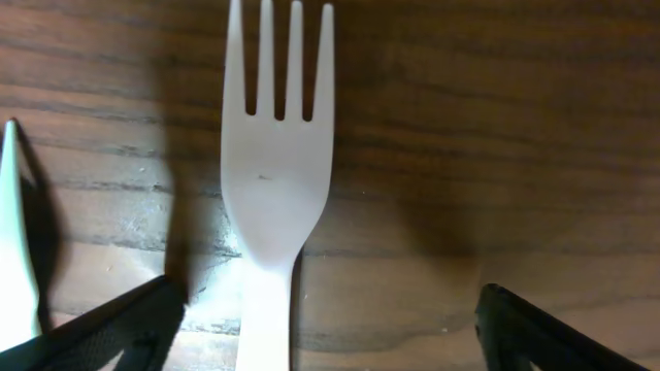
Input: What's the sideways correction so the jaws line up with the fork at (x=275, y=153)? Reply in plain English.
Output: Lining my fingers up with the fork at (x=275, y=153) takes a sideways move of 0.5 in to the left.
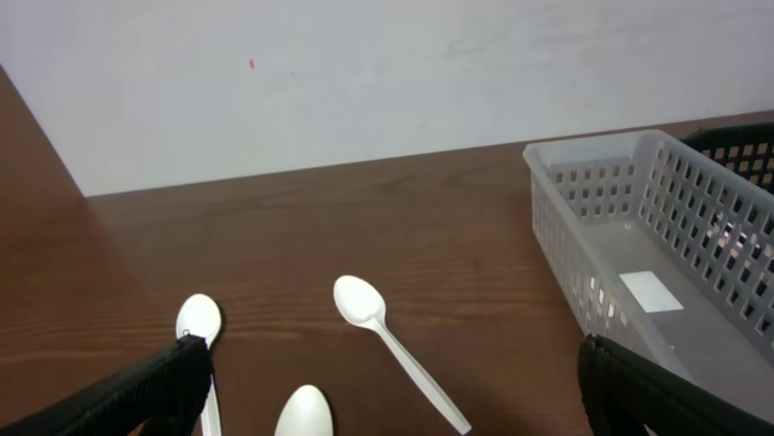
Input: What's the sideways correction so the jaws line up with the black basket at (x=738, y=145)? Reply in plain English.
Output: Lining my fingers up with the black basket at (x=738, y=145) takes a sideways move of 12.2 in to the right.
